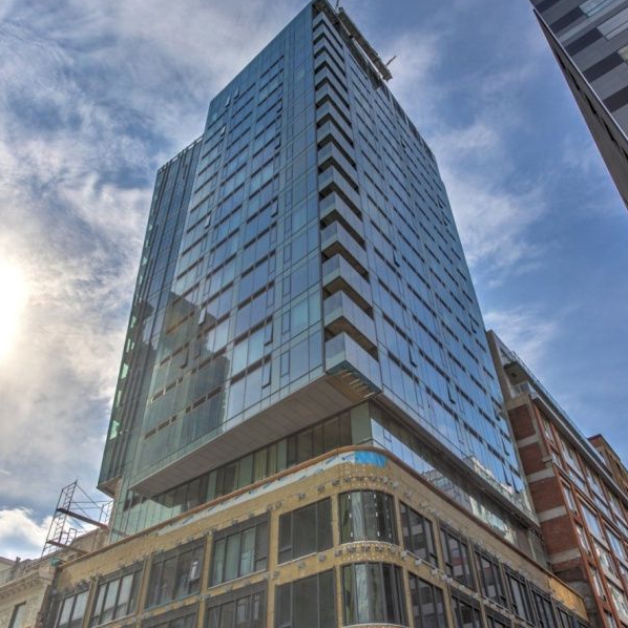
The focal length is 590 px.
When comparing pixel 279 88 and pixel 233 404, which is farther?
pixel 279 88

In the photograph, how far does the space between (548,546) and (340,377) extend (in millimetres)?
26778

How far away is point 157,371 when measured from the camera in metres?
49.3

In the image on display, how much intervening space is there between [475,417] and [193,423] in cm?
2222

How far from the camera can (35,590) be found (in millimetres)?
36703

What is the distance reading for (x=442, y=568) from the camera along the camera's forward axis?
27991 mm

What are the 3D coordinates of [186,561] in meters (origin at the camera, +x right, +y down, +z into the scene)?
(-6.71, 13.01, 31.07)

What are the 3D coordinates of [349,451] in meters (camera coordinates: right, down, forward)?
(1.69, 6.59, 28.25)

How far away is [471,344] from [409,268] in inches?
422

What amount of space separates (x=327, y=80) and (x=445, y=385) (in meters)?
30.2

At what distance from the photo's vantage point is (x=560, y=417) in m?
62.6

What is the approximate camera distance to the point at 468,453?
139 feet

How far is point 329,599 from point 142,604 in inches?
501

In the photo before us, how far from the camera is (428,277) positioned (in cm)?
5321

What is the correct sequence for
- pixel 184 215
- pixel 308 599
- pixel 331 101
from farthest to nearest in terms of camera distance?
1. pixel 184 215
2. pixel 331 101
3. pixel 308 599

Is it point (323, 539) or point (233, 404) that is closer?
point (323, 539)

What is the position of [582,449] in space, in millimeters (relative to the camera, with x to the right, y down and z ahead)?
(29376, 14891, 63606)

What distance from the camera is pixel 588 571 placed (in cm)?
4436

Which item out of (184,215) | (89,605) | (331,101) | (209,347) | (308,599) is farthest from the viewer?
(184,215)

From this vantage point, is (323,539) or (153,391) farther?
(153,391)

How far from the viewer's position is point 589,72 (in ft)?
144

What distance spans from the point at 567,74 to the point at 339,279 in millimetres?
34719

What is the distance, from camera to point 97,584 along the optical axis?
34622 mm
